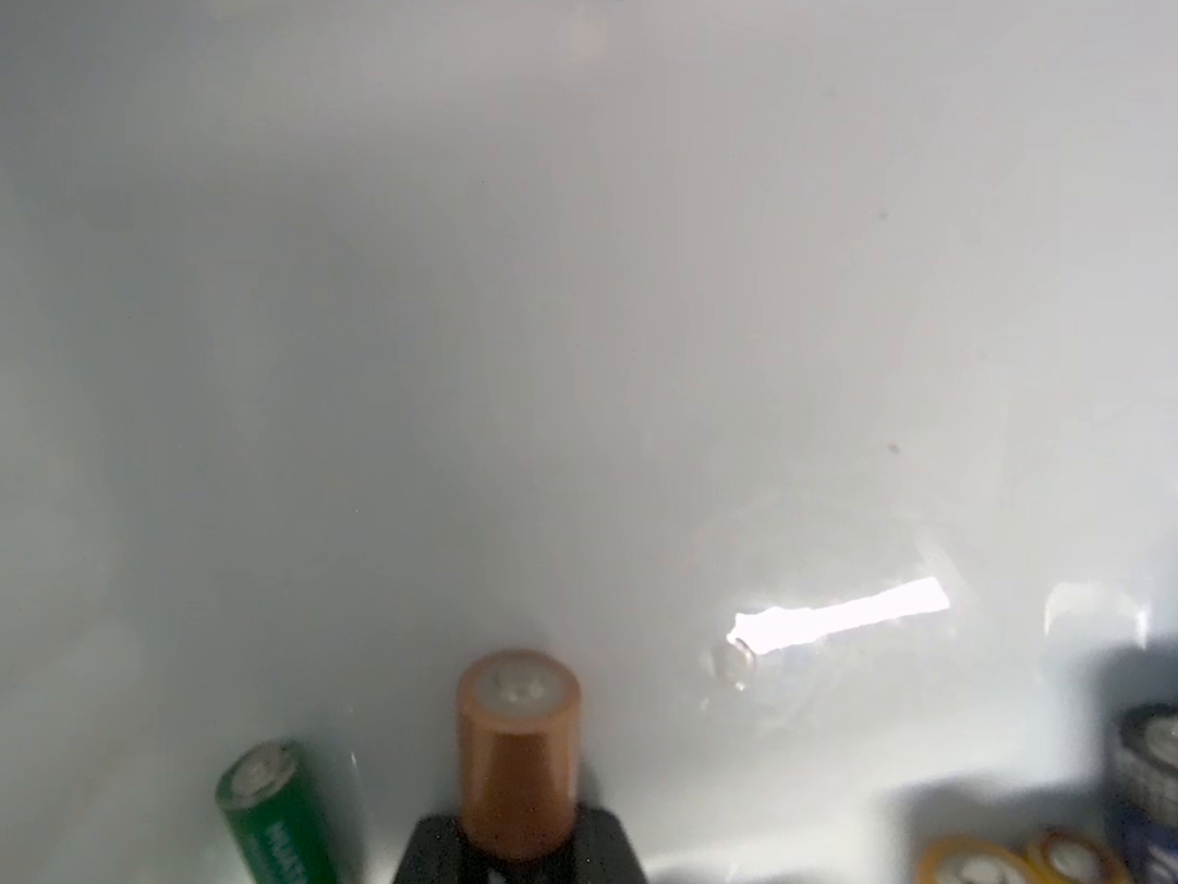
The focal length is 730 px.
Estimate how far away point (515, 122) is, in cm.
7.0
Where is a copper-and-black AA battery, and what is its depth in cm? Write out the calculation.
Location: (519, 694)
Opposite edges: (461, 832), (573, 832)
Apparent span = 573 - 461 = 112 px
Actual span: about 1.3 cm
Depth = focal length * actual span / apparent span = 730 * 1.3 / 112 = 8.5 cm
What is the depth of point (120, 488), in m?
0.08
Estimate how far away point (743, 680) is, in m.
0.09
